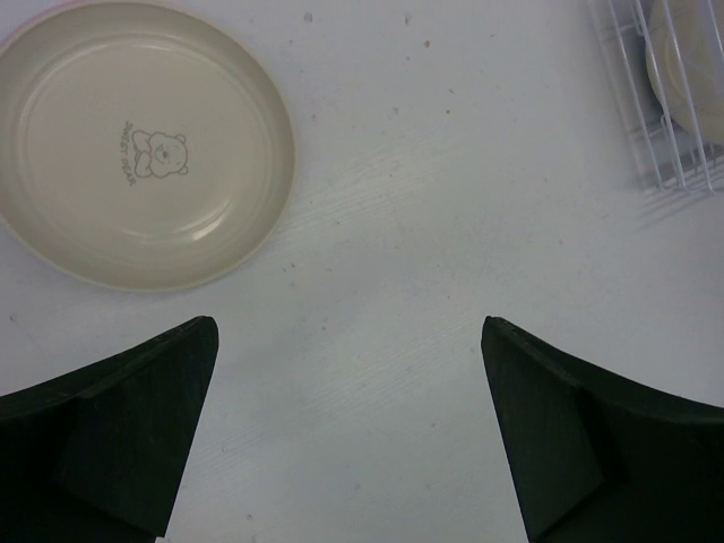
[INFO] the cream plate near x=141, y=141-the spot at x=505, y=16 closer to camera: cream plate near x=141, y=141
[INFO] the spot at x=568, y=194 depth value (inches): 17.6
[INFO] the spot at x=604, y=181 depth estimate (inches): 18.1
